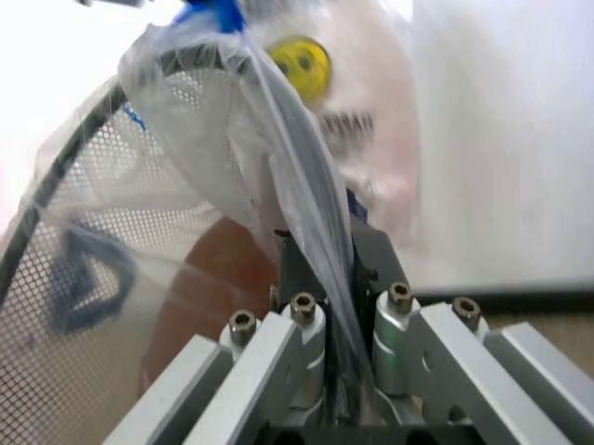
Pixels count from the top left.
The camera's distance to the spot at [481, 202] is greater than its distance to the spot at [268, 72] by 0.340 m.
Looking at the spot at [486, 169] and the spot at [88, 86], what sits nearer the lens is the spot at [486, 169].
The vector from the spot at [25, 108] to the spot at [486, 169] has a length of 0.789 m.
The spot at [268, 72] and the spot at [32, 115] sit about 0.651 m from each other.
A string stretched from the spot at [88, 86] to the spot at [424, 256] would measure 0.610 m.
